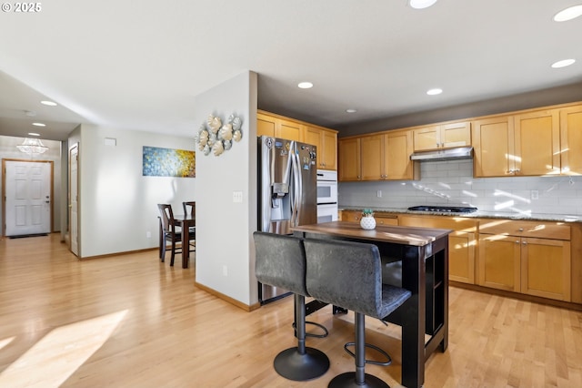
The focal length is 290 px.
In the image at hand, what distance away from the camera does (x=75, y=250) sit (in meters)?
5.51

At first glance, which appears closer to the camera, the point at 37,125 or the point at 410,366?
the point at 410,366

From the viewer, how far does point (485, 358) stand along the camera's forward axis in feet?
6.73

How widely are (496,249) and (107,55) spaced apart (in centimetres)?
442

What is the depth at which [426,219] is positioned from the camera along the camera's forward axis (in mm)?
3777

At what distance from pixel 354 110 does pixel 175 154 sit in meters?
3.96

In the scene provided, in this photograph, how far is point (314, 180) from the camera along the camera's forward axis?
143 inches

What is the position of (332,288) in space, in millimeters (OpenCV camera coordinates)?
(232, 527, 1617)

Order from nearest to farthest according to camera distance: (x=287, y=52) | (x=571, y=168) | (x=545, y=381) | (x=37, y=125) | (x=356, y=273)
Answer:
(x=356, y=273), (x=545, y=381), (x=287, y=52), (x=571, y=168), (x=37, y=125)

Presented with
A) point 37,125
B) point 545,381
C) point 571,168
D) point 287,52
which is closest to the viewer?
point 545,381

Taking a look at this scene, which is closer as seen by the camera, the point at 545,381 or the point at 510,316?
the point at 545,381

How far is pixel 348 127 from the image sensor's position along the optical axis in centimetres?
535

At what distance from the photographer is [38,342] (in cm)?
233

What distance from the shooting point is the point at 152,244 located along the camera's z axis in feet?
19.5

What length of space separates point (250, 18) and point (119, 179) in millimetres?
4691

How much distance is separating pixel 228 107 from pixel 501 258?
3.48 m

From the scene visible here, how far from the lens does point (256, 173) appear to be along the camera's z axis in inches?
118

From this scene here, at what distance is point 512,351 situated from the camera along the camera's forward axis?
7.02 feet

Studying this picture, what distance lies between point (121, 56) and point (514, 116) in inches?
167

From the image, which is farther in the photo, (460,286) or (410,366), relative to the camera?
(460,286)

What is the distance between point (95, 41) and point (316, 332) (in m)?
2.98

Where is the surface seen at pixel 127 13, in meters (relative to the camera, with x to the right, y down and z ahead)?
(-1.09, -1.20, 1.92)

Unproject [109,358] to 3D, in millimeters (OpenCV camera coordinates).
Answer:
(-1319, 1193, 2100)
